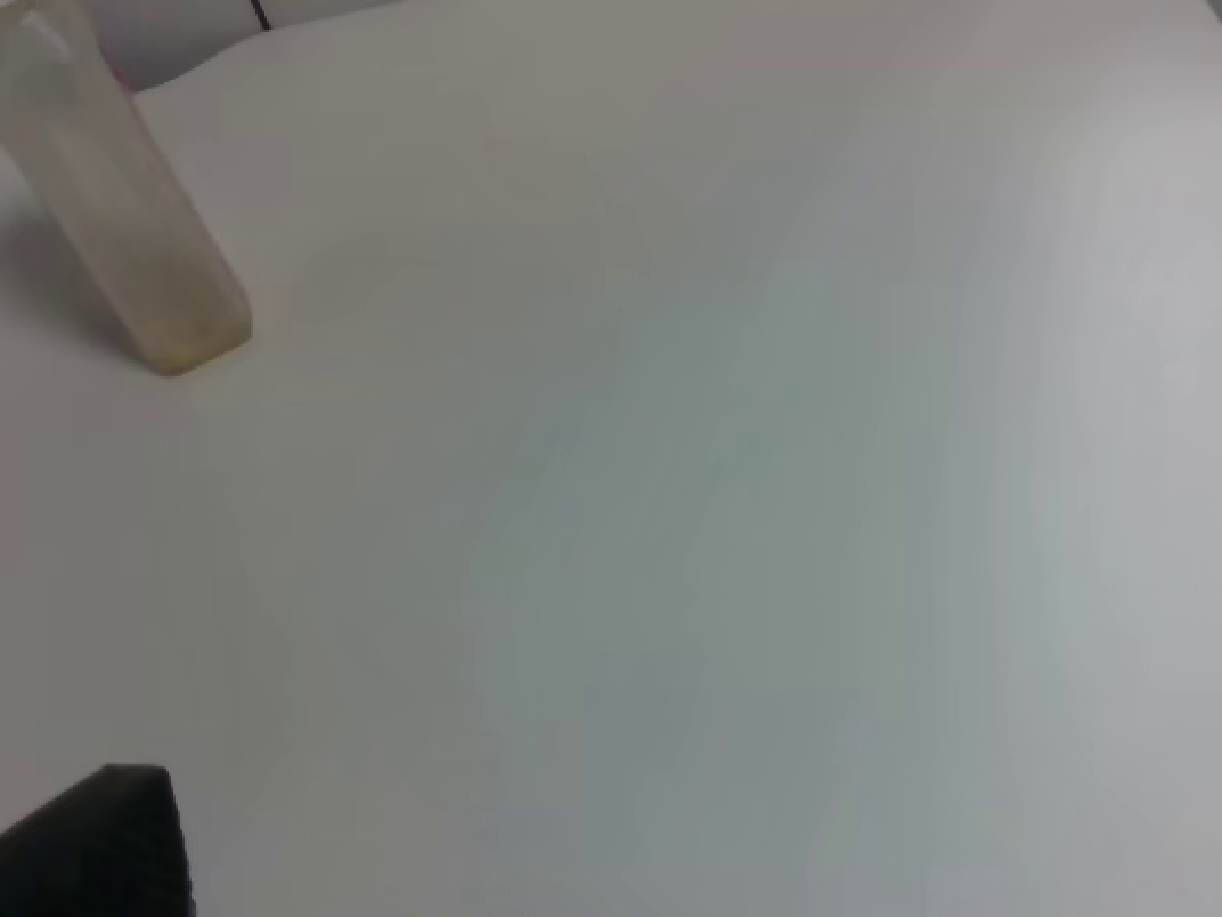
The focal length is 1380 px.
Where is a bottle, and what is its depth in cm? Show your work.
Pixel: (124, 217)
Edges: (46, 210), (156, 149)
Apparent span = √((156 - 46)² + (210 - 149)²) = 126 px
Actual span ≈ 4.2 cm
Depth = focal length · actual span / apparent span = 1380 · 4.2 / 126 = 46.0 cm
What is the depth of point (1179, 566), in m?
0.430
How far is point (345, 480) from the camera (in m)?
0.487
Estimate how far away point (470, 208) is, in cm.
57.7
